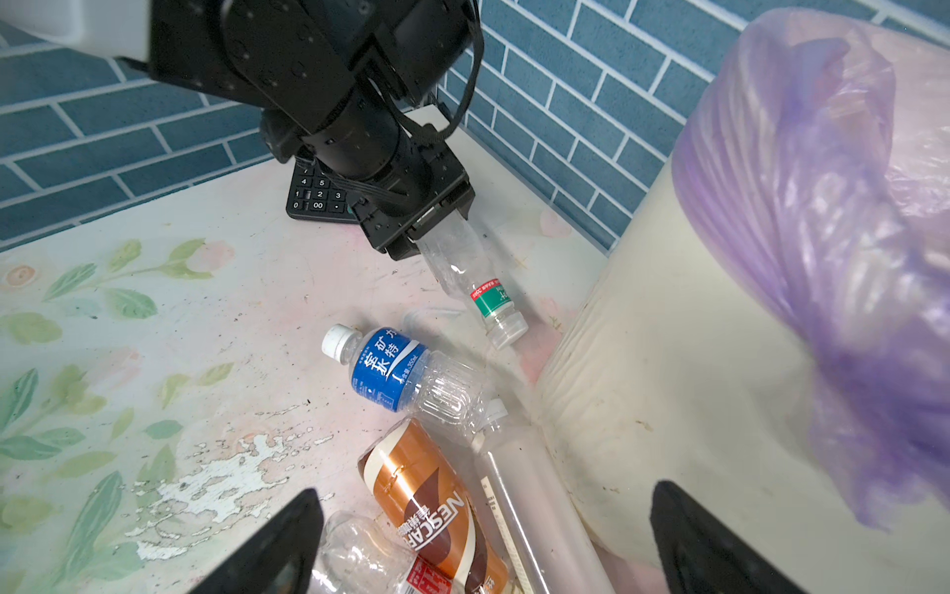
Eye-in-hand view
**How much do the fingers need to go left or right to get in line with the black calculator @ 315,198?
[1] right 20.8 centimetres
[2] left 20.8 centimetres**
2

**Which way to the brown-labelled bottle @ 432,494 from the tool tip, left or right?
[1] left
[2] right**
1

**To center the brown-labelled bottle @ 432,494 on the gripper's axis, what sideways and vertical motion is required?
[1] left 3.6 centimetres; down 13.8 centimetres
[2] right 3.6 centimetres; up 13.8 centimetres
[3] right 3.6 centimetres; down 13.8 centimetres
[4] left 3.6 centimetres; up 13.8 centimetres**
1

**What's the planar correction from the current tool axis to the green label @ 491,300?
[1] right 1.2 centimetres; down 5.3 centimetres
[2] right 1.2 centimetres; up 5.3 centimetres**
1

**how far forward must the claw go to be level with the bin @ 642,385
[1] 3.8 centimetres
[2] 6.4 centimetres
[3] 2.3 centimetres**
2

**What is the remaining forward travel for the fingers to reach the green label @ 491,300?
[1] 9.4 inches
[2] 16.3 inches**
1

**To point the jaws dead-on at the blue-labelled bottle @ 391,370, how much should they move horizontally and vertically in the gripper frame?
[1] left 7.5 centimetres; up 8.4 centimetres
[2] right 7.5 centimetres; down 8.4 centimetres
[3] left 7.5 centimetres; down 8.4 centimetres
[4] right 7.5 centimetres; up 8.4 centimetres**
3

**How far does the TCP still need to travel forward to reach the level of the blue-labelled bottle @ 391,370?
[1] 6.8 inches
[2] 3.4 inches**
1

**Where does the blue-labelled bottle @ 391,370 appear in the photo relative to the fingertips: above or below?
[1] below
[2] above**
2

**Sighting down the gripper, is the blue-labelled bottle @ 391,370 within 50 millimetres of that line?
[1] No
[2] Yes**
1

